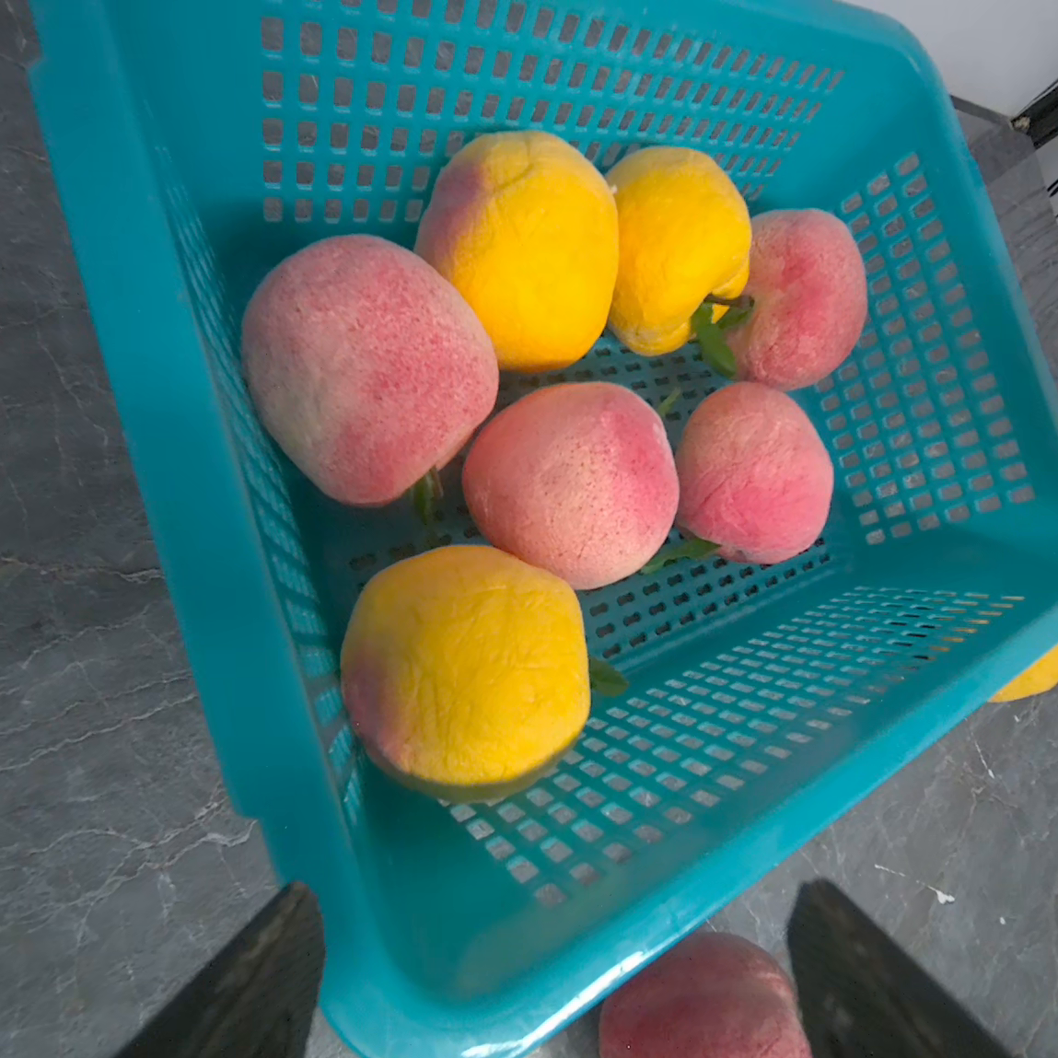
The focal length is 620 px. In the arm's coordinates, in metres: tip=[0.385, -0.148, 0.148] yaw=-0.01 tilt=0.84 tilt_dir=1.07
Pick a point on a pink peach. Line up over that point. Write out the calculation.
Pink peach: pixel (372, 366)
Going straight down, the gripper lands at: (365, 806)
Offset right in the image ~ -0.023 m
Offset up in the image ~ 0.112 m
Image right, in the arm's axes = (cos(yaw), sin(yaw)) = (cos(-0.01), sin(-0.01)) = (1.000, -0.010)
Image up, in the arm's axes = (-sin(yaw), cos(yaw)) = (0.010, 1.000)
Move = offset right * image right + offset up * image up = -0.023 * (1.000, -0.010) + 0.112 * (0.010, 1.000) = (-0.022, 0.112) m
New position = tip + move = (0.385, -0.148) + (-0.022, 0.112) = (0.363, -0.036) m
Length of the move = sqrt((-0.022)**2 + 0.112**2) = 0.114 m
Lined up to begin with (within 0.02 m)? 0.114 >= 0.02, so no
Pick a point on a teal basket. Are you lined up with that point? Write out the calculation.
Teal basket: pixel (256, 128)
Going straight down, the gripper lands at: (365, 806)
Offset right in the image ~ -0.058 m
Offset up in the image ~ 0.191 m
Image right, in the arm's axes = (cos(yaw), sin(yaw)) = (cos(-0.01), sin(-0.01)) = (1.000, -0.010)
Image up, in the arm's axes = (-sin(yaw), cos(yaw)) = (0.010, 1.000)
Move = offset right * image right + offset up * image up = -0.058 * (1.000, -0.010) + 0.191 * (0.010, 1.000) = (-0.056, 0.192) m
New position = tip + move = (0.385, -0.148) + (-0.056, 0.192) = (0.329, 0.044) m
Length of the move = sqrt((-0.056)**2 + 0.192**2) = 0.200 m
Lined up (within 0.02 m)? 0.200 >= 0.02, so no
